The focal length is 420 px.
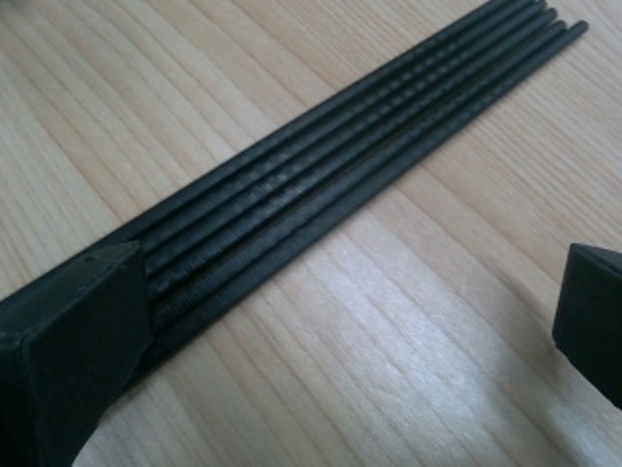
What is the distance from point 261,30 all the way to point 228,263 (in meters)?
0.086

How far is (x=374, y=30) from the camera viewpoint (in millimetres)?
142

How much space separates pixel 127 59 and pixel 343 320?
110mm

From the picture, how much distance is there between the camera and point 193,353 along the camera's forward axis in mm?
99

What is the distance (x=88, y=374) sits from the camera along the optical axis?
0.213ft

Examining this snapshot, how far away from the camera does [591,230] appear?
4.35 inches

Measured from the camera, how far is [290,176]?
0.115 meters

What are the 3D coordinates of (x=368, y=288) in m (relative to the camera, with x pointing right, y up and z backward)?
(0.014, -0.014, -0.105)

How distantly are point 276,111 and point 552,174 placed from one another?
81 mm

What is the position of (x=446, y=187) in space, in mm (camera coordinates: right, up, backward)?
(37, 13, -116)

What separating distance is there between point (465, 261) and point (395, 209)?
0.88 inches

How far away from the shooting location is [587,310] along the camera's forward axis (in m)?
0.077

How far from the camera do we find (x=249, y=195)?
114mm

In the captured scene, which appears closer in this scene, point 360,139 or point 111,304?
point 111,304

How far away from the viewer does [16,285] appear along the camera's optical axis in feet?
0.350

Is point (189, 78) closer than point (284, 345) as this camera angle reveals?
No

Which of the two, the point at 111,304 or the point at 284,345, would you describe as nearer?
the point at 111,304
